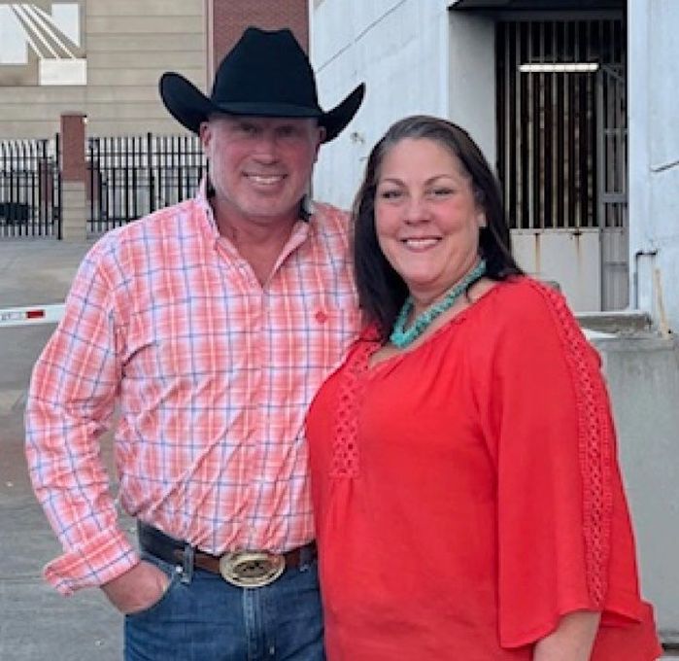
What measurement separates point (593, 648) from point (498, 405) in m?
0.46

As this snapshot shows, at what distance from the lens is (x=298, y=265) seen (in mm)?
2867

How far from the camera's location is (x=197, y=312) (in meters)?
2.76

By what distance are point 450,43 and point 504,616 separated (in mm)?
7351

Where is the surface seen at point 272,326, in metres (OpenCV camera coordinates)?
(-0.14, -0.01, 2.79)

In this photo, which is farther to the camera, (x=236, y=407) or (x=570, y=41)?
(x=570, y=41)

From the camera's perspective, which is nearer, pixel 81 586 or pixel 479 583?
pixel 479 583

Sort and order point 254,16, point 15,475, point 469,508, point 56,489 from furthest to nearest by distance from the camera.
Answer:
point 254,16 → point 15,475 → point 56,489 → point 469,508

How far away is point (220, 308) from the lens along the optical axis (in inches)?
109

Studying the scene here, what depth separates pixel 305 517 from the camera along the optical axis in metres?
2.78

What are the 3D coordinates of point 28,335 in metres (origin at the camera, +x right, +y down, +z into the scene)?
(-3.17, 0.05, 14.02)

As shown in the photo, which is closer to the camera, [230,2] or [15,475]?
[15,475]

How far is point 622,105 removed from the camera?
9305 millimetres

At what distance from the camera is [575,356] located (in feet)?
7.65

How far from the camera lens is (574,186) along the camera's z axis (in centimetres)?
937

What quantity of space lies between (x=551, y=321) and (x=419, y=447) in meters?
0.31

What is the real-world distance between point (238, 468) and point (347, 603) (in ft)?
1.25

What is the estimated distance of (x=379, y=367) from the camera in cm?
255

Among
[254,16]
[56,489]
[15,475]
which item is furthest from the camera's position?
[254,16]

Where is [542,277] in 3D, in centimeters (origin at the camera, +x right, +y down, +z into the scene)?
(140, -37, 950)

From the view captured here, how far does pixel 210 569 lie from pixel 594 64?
7103mm

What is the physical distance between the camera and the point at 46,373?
2.82 metres

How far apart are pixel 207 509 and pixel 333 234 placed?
65cm
